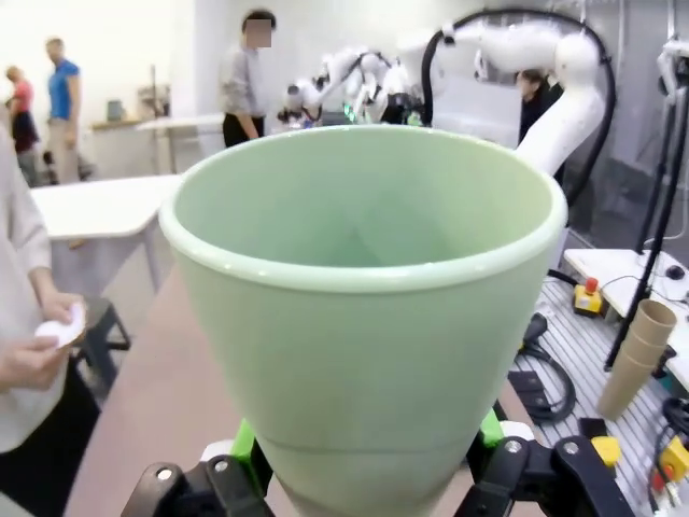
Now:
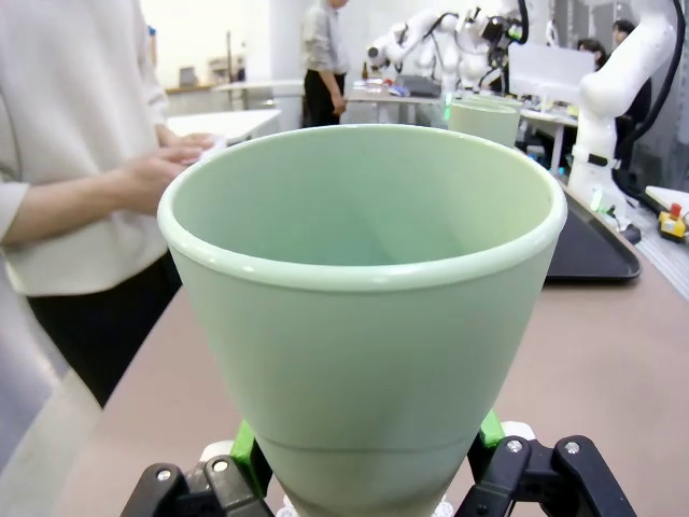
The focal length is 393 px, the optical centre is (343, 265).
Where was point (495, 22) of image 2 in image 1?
[398, 101]
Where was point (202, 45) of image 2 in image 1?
[128, 77]
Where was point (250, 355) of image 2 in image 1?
on the gripper
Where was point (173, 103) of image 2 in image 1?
[101, 139]
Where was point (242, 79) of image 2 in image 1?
[167, 114]
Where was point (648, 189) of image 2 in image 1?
[567, 253]
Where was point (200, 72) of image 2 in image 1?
[128, 105]
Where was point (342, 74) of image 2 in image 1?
[261, 117]
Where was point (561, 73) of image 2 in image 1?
[486, 111]
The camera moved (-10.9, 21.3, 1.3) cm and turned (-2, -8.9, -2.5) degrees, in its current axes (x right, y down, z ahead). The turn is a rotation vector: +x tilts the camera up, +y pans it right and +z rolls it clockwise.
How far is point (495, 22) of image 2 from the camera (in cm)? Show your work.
Same point in image 1: (398, 101)
Lens distortion: too large to triangulate
Estimated depth ≈ 80.0 cm
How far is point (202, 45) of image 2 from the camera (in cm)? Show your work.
Same point in image 1: (128, 77)
Lens distortion: too large to triangulate
Estimated depth ≈ 420.2 cm
